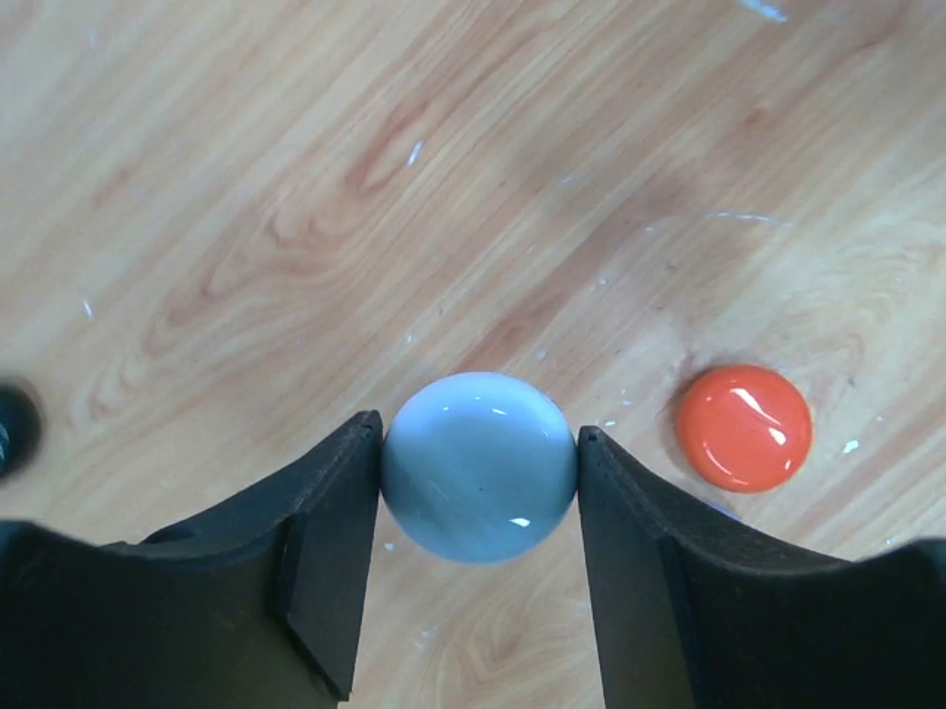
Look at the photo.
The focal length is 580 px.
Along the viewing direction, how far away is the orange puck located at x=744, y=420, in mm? About 215 mm
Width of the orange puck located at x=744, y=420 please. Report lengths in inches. About 1.9 in
